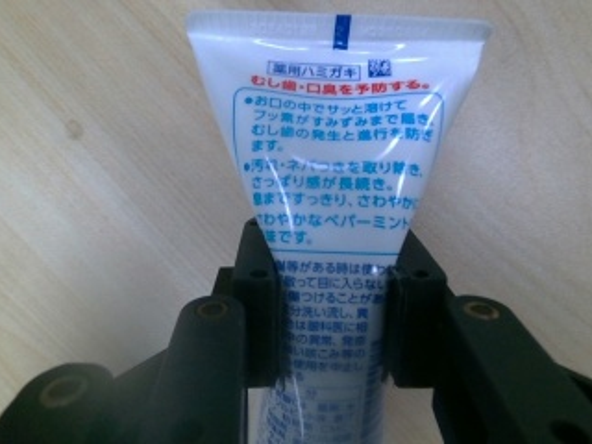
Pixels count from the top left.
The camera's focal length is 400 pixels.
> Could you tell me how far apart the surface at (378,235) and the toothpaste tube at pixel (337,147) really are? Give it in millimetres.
19 mm
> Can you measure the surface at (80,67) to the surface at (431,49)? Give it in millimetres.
102 mm
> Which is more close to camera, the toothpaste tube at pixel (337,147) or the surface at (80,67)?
The toothpaste tube at pixel (337,147)
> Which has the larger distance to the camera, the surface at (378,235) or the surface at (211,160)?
The surface at (211,160)
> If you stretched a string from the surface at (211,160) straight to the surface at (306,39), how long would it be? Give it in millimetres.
56 mm
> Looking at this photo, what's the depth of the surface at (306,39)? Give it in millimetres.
73 mm
